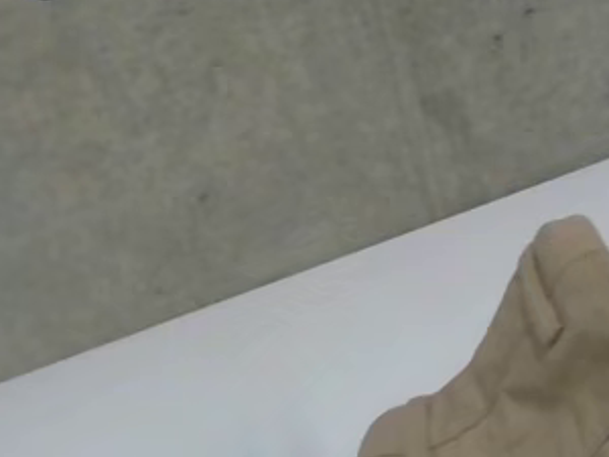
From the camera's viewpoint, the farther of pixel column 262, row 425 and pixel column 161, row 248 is pixel column 161, row 248.
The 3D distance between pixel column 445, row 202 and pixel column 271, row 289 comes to 0.190 m.
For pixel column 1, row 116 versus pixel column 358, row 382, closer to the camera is pixel column 358, row 382.
